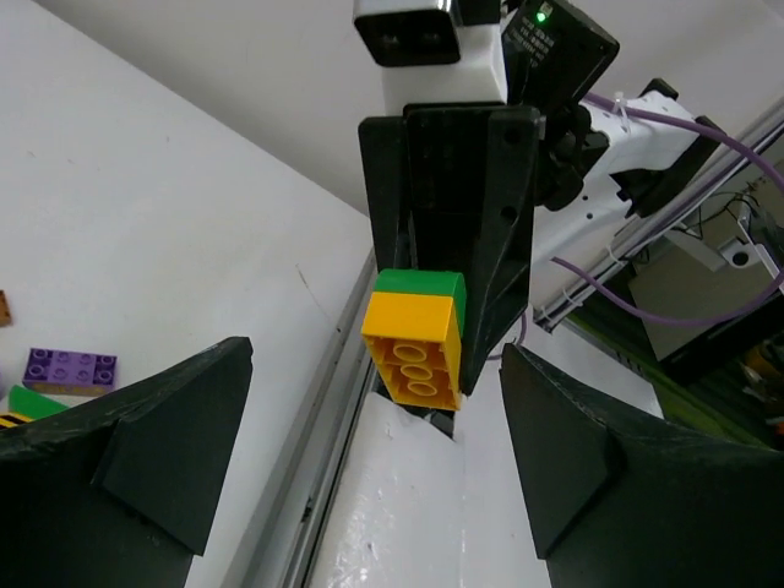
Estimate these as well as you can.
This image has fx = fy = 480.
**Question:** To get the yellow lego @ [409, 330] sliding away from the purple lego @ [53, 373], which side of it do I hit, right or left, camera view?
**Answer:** Left

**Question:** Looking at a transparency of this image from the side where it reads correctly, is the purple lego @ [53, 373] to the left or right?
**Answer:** Left

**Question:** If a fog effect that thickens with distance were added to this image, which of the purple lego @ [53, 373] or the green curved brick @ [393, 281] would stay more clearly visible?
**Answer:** The green curved brick

